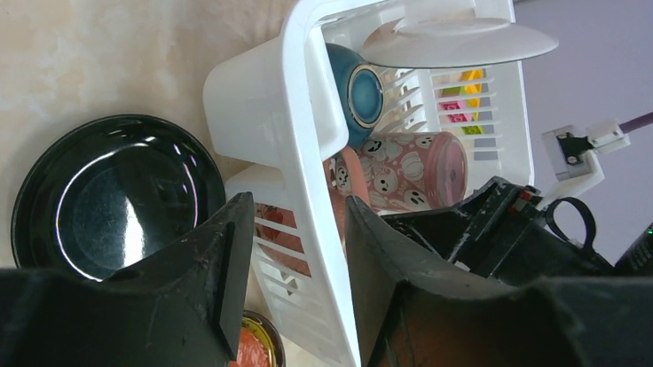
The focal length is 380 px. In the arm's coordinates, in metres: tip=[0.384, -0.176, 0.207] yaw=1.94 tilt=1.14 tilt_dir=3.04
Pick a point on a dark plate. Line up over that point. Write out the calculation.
Dark plate: pixel (124, 186)
Going straight down, the gripper lands at: (120, 194)
Error right in the image ~ 0.002 m
Error up in the image ~ 0.006 m
Image right, in the arm's axes = (cos(yaw), sin(yaw)) = (cos(1.94), sin(1.94)) = (-0.361, 0.933)
Image up, in the arm's axes = (-sin(yaw), cos(yaw)) = (-0.933, -0.361)
Move = error right * image right + error up * image up = 0.002 * (-0.361, 0.933) + 0.006 * (-0.933, -0.361) = (-0.006, 0.000) m
Goal = tip + move = (0.384, -0.176) + (-0.006, 0.000) = (0.378, -0.176) m
Length of the move = sqrt((-0.006)**2 + 0.000**2) = 0.006 m
Lined up already (within 0.02 m)? 0.006 < 0.02, so yes
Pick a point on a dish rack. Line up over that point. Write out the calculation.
Dish rack: pixel (275, 120)
Going straight down, the gripper lands at: (120, 194)
Error right in the image ~ 0.043 m
Error up in the image ~ 0.045 m
Image right, in the arm's axes = (cos(yaw), sin(yaw)) = (cos(1.94), sin(1.94)) = (-0.361, 0.933)
Image up, in the arm's axes = (-sin(yaw), cos(yaw)) = (-0.933, -0.361)
Move = error right * image right + error up * image up = 0.043 * (-0.361, 0.933) + 0.045 * (-0.933, -0.361) = (-0.058, 0.024) m
Goal = tip + move = (0.384, -0.176) + (-0.058, 0.024) = (0.326, -0.152) m
Length of the move = sqrt((-0.058)**2 + 0.024**2) = 0.063 m
Lined up already (within 0.02 m)? 0.063 >= 0.02, so no
